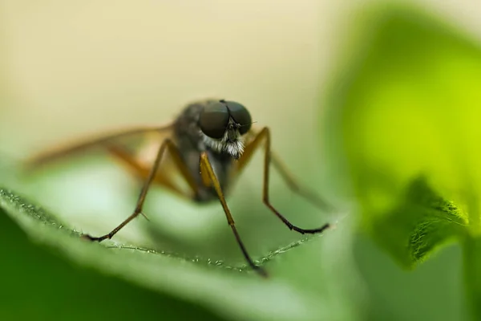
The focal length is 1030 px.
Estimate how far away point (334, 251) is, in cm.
3.5
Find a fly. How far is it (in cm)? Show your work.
Location: (195, 160)
Endpoints: (29, 160), (327, 205)
Apparent span = √((327 − 29)² + (205 − 160)²) = 301 px
Physical span ≈ 1.2 cm
Distance = focal length × physical span / apparent span = 1030 × 1.2 / 301 = 4.1 cm
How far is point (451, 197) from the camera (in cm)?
2.9
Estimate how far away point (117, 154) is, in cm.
4.5
